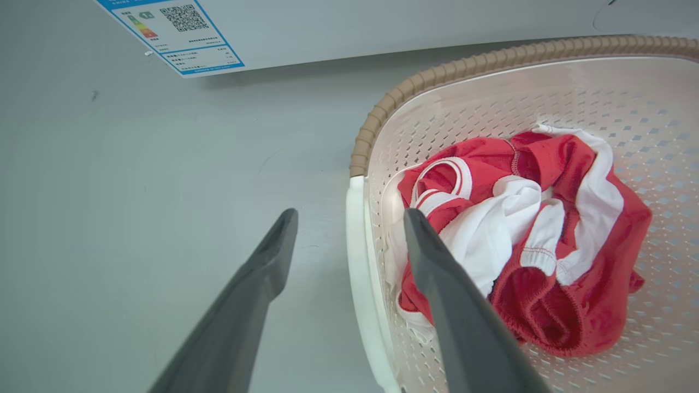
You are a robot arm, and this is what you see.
**Question:** Is distance camera to the blue-bordered label located at (180, 32) smaller than 10 centimetres? Yes or no?
**Answer:** No.

**Question:** How far is the spot at (107, 29) from where the picture was taken?
**Answer:** 32.3 centimetres.

**Question:** What's the distance from my viewpoint to the spot at (220, 258)?
**Answer:** 29.7 centimetres.

